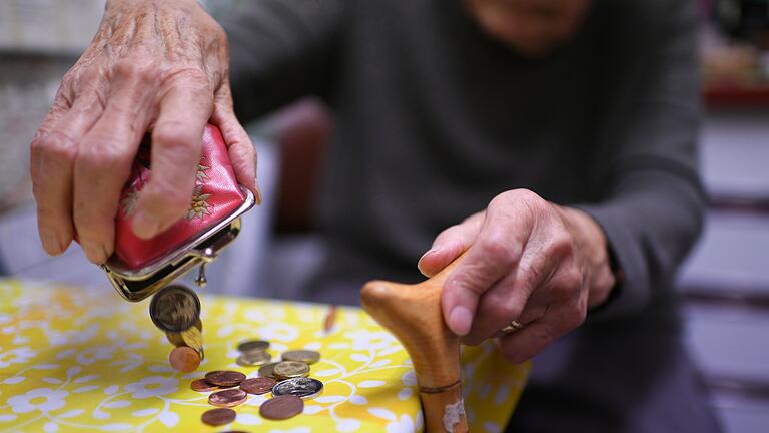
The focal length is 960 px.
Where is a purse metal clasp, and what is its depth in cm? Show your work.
Location: (177, 258)
Endpoints: (117, 292), (253, 203)
Size in the image = sqrt((253 - 117)^2 + (292 - 203)^2) = 163 px
Real size: about 8.1 cm
Distance = focal length * real size / size in the image = 960 * 8.1 / 163 = 47.7 cm
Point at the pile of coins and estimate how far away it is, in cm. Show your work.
Location: (267, 381)
Endpoints: (192, 389), (318, 380)
Size in the image = sqrt((318 - 192)^2 + (389 - 380)^2) = 126 px
Real size: about 6.3 cm
Distance = focal length * real size / size in the image = 960 * 6.3 / 126 = 48.0 cm
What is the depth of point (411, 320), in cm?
44.2
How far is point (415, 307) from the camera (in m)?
0.443
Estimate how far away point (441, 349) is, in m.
0.452
